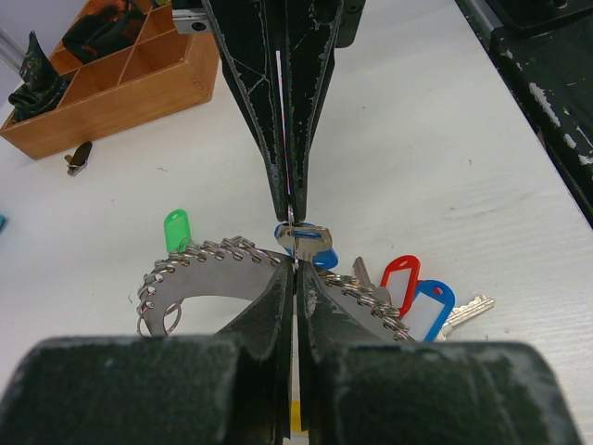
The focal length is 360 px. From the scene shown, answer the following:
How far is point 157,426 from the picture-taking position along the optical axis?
0.029m

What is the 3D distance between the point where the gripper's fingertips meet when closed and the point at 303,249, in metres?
0.008

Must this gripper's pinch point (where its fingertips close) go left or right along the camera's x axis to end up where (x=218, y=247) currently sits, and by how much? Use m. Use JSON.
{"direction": "left", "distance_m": 0.033}

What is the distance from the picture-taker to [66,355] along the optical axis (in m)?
0.033

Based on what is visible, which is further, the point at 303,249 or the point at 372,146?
the point at 372,146

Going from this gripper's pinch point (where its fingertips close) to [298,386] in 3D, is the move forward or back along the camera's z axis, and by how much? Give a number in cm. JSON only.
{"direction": "back", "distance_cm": 10.2}

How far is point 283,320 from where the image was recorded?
0.088 meters

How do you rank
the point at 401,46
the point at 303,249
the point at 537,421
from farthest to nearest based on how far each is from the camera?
1. the point at 401,46
2. the point at 303,249
3. the point at 537,421

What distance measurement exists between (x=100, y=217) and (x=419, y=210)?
0.953ft

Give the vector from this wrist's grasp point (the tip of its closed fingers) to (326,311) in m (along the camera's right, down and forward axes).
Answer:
(0.009, 0.004, -0.056)

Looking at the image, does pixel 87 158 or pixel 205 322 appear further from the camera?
pixel 87 158

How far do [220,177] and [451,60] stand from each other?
223mm

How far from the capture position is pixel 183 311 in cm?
25.1

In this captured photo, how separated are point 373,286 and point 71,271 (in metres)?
0.265

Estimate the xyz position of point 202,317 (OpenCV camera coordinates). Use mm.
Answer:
(-68, 65, 244)

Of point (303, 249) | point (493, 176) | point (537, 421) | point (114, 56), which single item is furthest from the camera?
point (114, 56)

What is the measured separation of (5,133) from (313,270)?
46.9 centimetres

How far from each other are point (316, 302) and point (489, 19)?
33.8cm

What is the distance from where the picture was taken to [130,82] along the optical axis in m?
0.372

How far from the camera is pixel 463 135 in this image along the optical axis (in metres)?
0.258

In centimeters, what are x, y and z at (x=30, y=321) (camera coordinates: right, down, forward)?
(-22.6, 8.2, 29.6)

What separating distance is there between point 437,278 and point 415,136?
11.7 centimetres

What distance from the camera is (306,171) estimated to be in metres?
0.137

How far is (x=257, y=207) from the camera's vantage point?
284 millimetres

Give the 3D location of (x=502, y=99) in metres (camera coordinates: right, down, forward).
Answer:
(0.148, -0.090, 0.264)

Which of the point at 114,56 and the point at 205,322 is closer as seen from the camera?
the point at 205,322

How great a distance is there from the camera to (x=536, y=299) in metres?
0.184
